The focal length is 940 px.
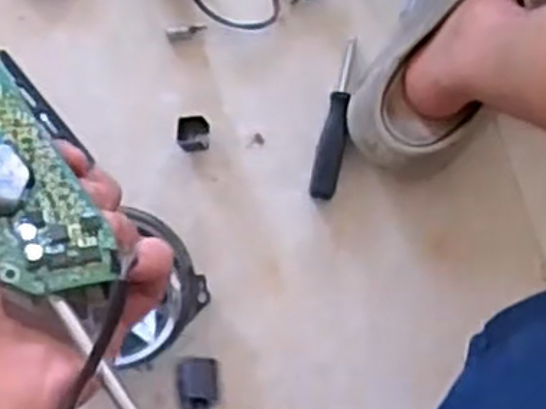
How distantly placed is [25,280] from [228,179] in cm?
51.6

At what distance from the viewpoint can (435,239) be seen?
2.787 feet

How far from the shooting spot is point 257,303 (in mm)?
829

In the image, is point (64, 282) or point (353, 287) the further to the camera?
point (353, 287)

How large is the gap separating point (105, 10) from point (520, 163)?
0.410 meters

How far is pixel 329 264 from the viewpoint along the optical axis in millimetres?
834

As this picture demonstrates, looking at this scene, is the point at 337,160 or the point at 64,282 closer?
the point at 64,282

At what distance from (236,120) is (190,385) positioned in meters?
0.419

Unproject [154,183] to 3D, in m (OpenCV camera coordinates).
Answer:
(-0.105, -0.019, 0.834)

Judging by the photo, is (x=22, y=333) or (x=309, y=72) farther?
(x=309, y=72)

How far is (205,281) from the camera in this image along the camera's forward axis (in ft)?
2.622

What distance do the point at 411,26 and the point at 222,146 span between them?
0.196 meters

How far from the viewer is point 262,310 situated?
830 mm

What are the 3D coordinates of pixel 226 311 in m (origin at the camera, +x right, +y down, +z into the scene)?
(-0.041, 0.095, 0.827)

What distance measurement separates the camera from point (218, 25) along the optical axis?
838 millimetres

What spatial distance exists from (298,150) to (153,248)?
19.24 inches

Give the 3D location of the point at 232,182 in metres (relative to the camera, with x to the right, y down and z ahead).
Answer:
(-0.036, -0.020, 0.833)

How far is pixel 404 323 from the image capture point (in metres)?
0.841

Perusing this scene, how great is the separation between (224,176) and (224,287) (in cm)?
9.8

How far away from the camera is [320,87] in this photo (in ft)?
2.755

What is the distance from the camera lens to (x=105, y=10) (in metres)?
0.830
